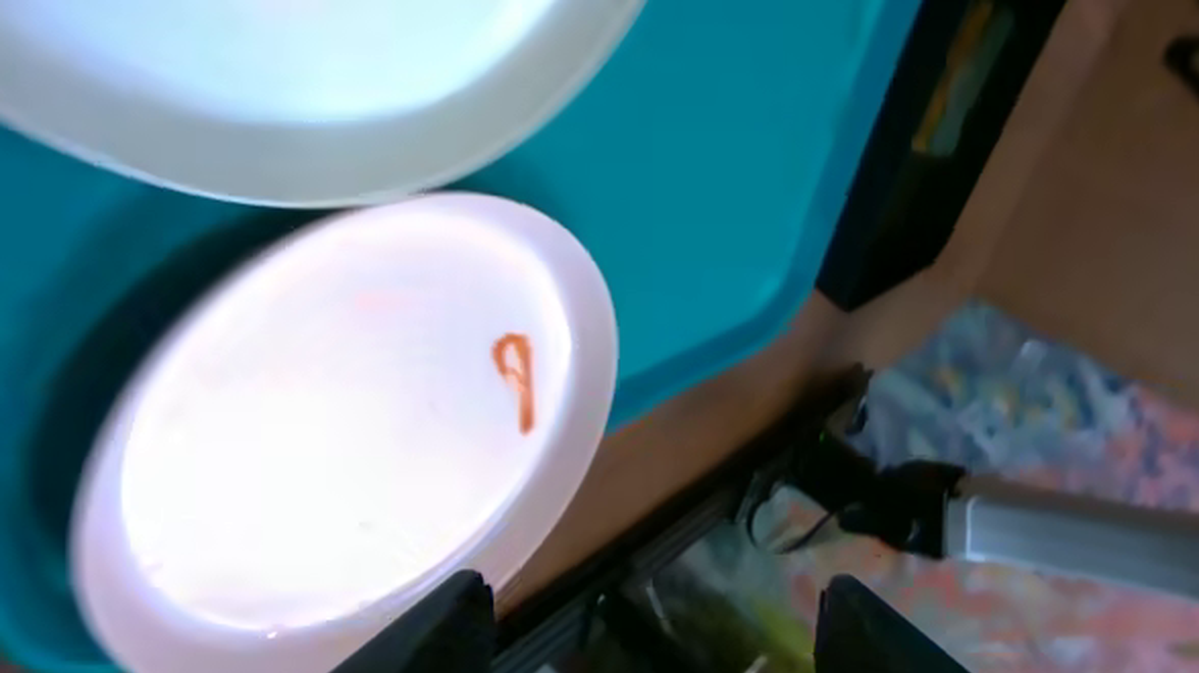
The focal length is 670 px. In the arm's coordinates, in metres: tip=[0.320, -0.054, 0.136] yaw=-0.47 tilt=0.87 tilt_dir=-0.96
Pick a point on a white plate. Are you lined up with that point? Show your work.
White plate: pixel (323, 468)
Going straight down, the gripper lands at: (239, 207)
Error right in the image ≈ -0.015 m (as if seen from straight overhead; perspective puts the point's pixel right of the landing spot)
Error up in the image ≈ -0.088 m
Image right, in the arm's axes = (cos(yaw), sin(yaw)) = (cos(-0.47), sin(-0.47)) = (0.892, -0.453)
Image up, in the arm's axes = (-sin(yaw), cos(yaw)) = (0.453, 0.892)
Move = error right × image right + error up × image up = -0.015 × (0.892, -0.453) + (-0.088) × (0.453, 0.892) = (-0.053, -0.072) m
Target = tip + move = (0.320, -0.054) + (-0.053, -0.072) = (0.267, -0.126) m
Length of the move = √((-0.053)² + (-0.072)²) = 0.089 m
Lined up (within 0.02 m)? 0.089 ≥ 0.02, so no
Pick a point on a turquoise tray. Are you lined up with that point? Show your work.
Turquoise tray: pixel (690, 166)
Going straight down, the gripper lands at: (239, 207)
Error right in the image ≈ 0.172 m
Error up in the image ≈ -0.060 m (as if seen from straight overhead; perspective puts the point's pixel above the landing spot)
Image right, in the arm's axes = (cos(yaw), sin(yaw)) = (cos(-0.47), sin(-0.47)) = (0.892, -0.453)
Image up, in the arm's axes = (-sin(yaw), cos(yaw)) = (0.453, 0.892)
Move = error right × image right + error up × image up = 0.172 × (0.892, -0.453) + (-0.060) × (0.453, 0.892) = (0.126, -0.131) m
Target = tip + move = (0.320, -0.054) + (0.126, -0.131) = (0.446, -0.185) m
Length of the move = √(0.126² + (-0.131)²) = 0.182 m
Lined up (within 0.02 m)? 0.182 ≥ 0.02, so no
